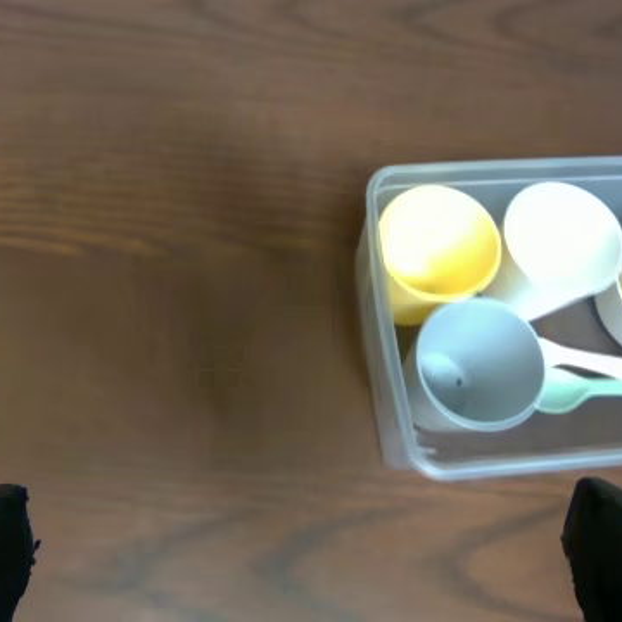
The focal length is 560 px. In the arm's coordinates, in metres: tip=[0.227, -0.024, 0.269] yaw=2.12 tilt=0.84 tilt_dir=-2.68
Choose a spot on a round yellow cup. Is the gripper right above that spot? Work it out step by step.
Round yellow cup: at (439, 230)
Where the gripper would land: (240, 527)
Gap right in the picture ≈ 0.122 m
Gap up in the picture ≈ 0.186 m
Picture right, in the arm's axes = (cos(yaw), sin(yaw)) = (cos(2.12), sin(2.12)) = (-0.522, 0.853)
Picture up, in the arm's axes = (-sin(yaw), cos(yaw)) = (-0.853, -0.522)
Move = gap right * picture right + gap up * picture up = 0.122 * (-0.522, 0.853) + 0.186 * (-0.853, -0.522) = (-0.222, 0.007) m
Goal = tip + move = (0.227, -0.024) + (-0.222, 0.007) = (0.005, -0.017) m
Length of the move = sqrt((-0.222)^2 + 0.007^2) = 0.222 m
Lined up (within 0.02 m)? 0.222 >= 0.02, so no
